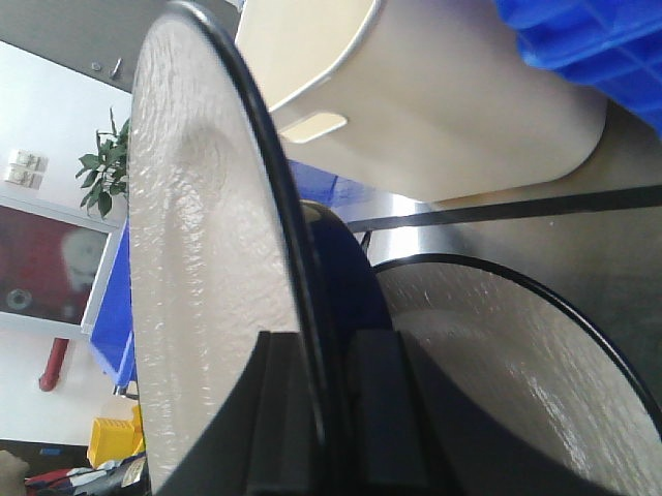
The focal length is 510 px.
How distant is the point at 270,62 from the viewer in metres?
0.50

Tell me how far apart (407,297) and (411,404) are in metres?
0.22

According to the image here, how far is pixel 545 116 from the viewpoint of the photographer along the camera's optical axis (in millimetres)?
341

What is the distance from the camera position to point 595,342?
0.21 m

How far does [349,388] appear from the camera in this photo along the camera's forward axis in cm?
8.9

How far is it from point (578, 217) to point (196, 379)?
306 mm

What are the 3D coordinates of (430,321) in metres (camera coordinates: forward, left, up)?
(0.292, -0.058, -0.051)

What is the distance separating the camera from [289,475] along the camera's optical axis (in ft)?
0.23

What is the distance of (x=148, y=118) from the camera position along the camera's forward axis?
0.21 metres

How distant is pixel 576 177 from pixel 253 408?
0.38 metres

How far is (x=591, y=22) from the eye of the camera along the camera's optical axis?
0.670 ft

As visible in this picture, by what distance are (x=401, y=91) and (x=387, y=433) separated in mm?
258

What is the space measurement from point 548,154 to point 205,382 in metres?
0.29

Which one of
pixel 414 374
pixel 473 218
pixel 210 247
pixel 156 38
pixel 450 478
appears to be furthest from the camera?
pixel 473 218

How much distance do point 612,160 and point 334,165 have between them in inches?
8.49

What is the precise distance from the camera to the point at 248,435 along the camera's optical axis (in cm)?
7.9

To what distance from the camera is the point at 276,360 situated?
99mm

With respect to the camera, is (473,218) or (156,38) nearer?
(156,38)

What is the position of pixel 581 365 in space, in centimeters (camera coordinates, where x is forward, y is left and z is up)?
(21.8, -10.7, -5.6)

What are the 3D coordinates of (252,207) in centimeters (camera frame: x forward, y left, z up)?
(17.8, 2.7, 0.9)

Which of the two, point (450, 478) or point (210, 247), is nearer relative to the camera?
point (450, 478)

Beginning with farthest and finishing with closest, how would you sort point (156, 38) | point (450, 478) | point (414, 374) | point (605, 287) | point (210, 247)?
1. point (605, 287)
2. point (210, 247)
3. point (156, 38)
4. point (414, 374)
5. point (450, 478)

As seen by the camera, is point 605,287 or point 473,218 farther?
point 473,218
